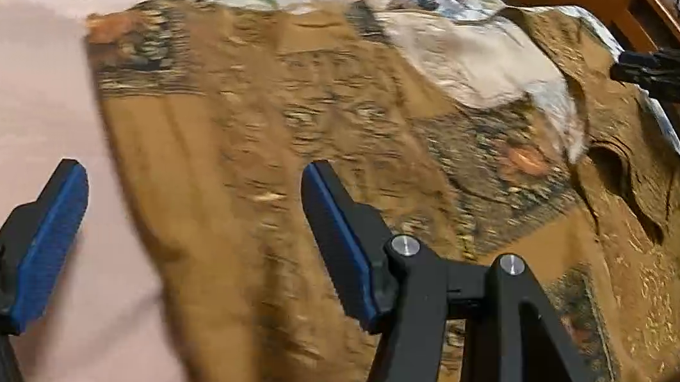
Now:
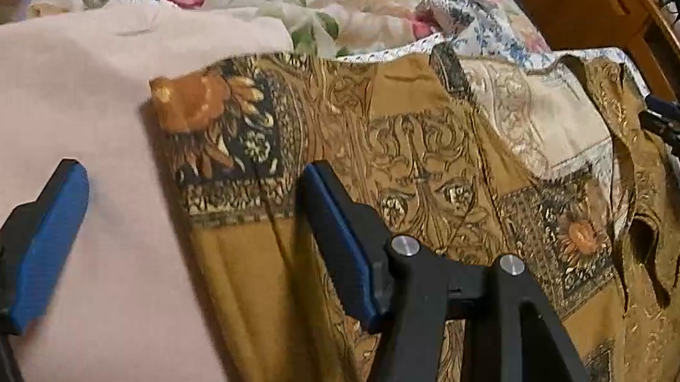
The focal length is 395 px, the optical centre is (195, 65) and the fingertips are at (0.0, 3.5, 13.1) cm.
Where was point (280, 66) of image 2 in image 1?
[184, 5]
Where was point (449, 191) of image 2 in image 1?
[360, 111]
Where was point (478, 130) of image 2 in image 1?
[392, 64]
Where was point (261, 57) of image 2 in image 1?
[170, 0]
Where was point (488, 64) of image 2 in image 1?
[407, 14]
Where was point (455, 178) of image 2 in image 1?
[367, 100]
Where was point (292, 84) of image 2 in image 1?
[195, 18]
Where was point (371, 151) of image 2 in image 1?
[278, 76]
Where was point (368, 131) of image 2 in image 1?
[275, 61]
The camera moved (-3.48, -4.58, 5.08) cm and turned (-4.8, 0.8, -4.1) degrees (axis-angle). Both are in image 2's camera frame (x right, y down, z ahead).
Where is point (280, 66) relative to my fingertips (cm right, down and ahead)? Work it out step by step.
Same point in image 1: (184, 5)
Lens distortion: small
Corrected for the turn = (184, 5) rotated by (4.8, -0.8, 4.1) degrees = (184, -30)
Disparity in x = 184 - 280 = -96 px
Pixels from centre = 184 - 195 = -11 px
Depth = (focal length * move right - pixels from centre * move ahead) / disparity = (395 * (-3.48) - (-11) * 5.08) / (-96) = (-1374.6 - (-55.88)) / (-96) = -1318.72 / (-96) = 13.7 cm
Right of the camera = (x - centre x) * depth / focal length = (280 - 195) * 13.7 / 395 = 2.9 cm
Down from the camera = (y - centre y) * depth / focal length = (66 - 65) * 13.7 / 395 = 0.0 cm
From the fingertips = (right, down, depth) - fingertips = (2.9, 0.0, 13.7) - (0.0, 3.5, 13.1) = (2.9, -3.5, 0.6) cm
Between the fingers? no
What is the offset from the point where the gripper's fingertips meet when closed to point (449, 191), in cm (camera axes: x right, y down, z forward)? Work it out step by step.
Same point in image 1: (360, 111)
Lens distortion: too large to triangulate
Depth: about 15.0 cm
Right of the camera: about 11.9 cm
Down from the camera: about 5.9 cm
From the fingertips = (right, down, depth) - fingertips = (11.9, 5.9, 15.0) - (0.0, 3.5, 13.1) = (11.9, 2.4, 1.9) cm
Between the fingers? no
